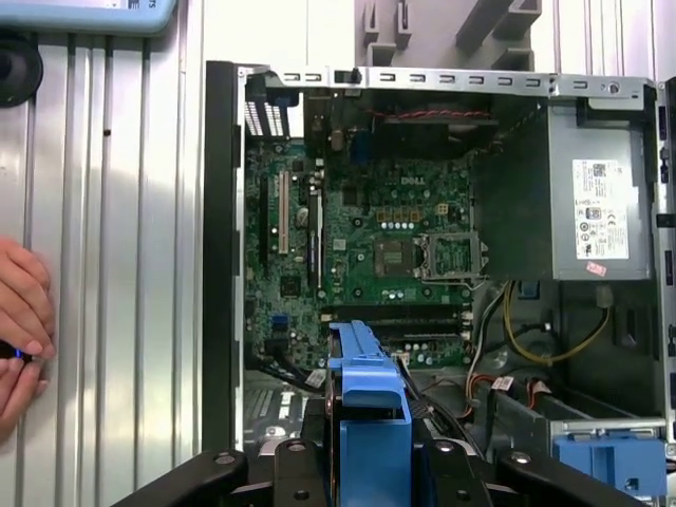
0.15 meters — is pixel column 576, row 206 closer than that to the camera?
No

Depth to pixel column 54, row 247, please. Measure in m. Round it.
About 0.45 meters

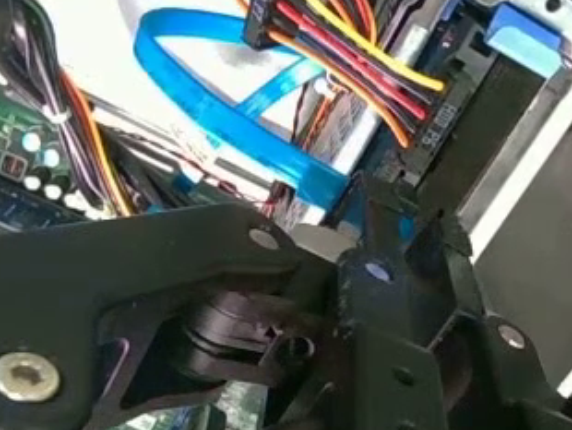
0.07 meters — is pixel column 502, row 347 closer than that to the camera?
No

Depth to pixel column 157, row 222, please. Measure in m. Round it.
About 0.10 meters

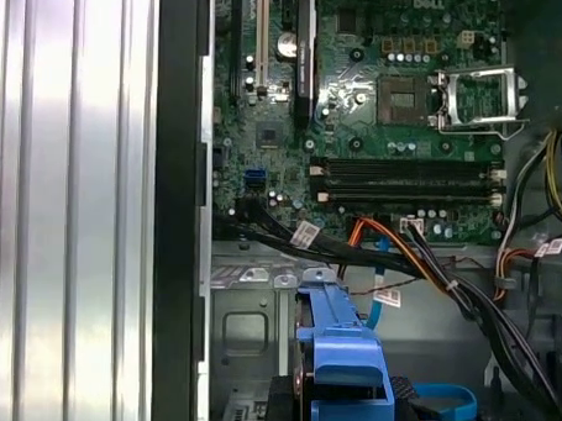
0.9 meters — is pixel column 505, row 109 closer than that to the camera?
Yes

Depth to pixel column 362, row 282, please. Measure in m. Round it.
About 0.36 meters

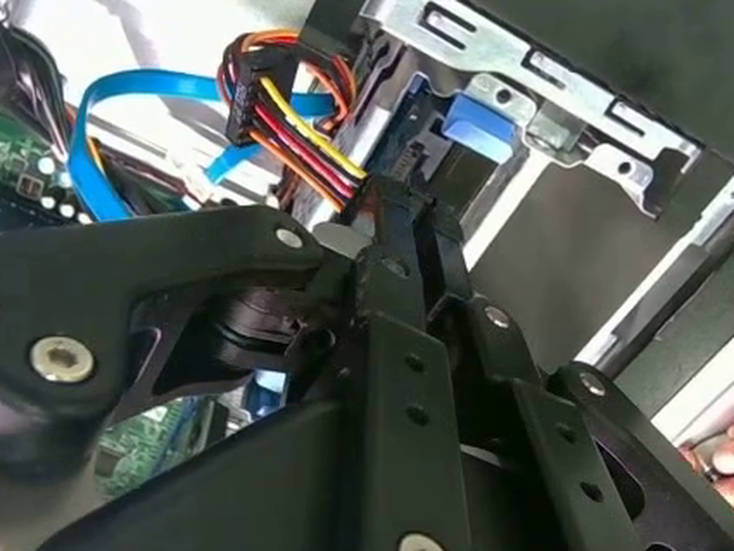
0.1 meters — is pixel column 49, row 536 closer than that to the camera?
Yes

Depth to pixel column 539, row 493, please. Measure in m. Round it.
About 0.08 meters

